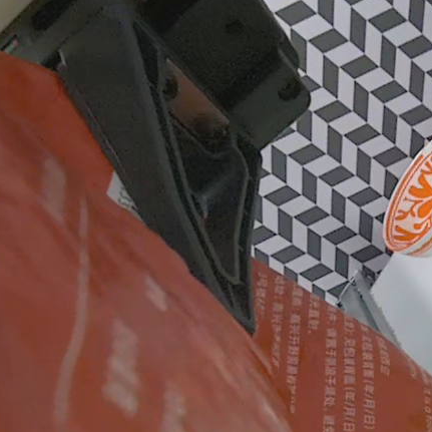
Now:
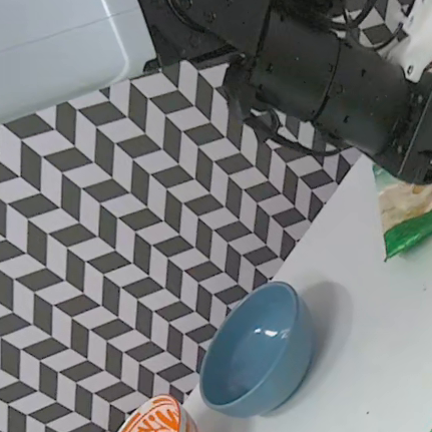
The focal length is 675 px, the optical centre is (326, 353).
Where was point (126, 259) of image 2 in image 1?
[398, 18]
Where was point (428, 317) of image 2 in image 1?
out of view
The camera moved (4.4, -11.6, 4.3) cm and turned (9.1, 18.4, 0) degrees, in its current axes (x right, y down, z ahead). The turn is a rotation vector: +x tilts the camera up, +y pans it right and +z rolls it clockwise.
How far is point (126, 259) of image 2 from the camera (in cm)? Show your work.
In image 1: (398, 18)
Lens distortion: small, but non-square pixels can throw off triangulation
Estimated depth ≈ 66.1 cm
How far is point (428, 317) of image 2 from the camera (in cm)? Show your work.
In image 1: out of view, so can't triangulate
Estimated depth ≈ 48.3 cm
